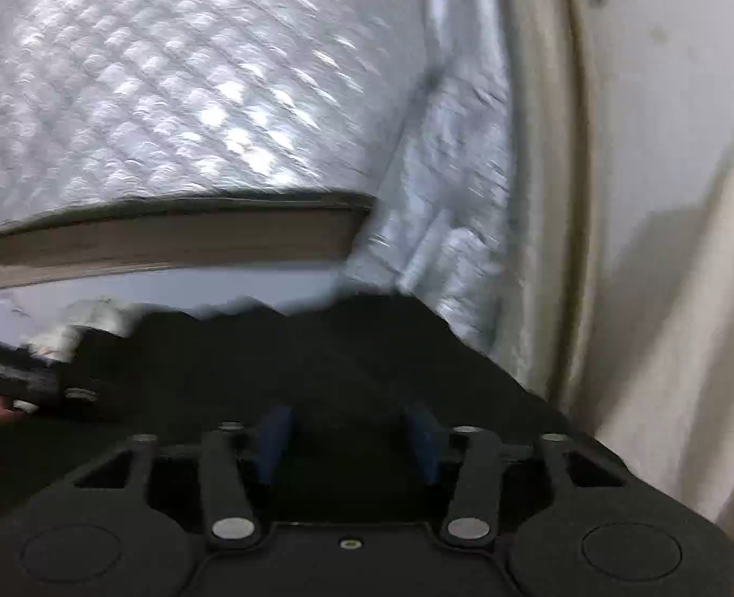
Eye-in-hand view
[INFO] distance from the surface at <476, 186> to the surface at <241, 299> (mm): 533
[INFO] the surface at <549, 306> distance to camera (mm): 849
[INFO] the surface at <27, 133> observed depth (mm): 444
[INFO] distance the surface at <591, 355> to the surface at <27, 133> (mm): 1308
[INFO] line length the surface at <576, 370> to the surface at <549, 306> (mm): 189
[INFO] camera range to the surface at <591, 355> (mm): 913
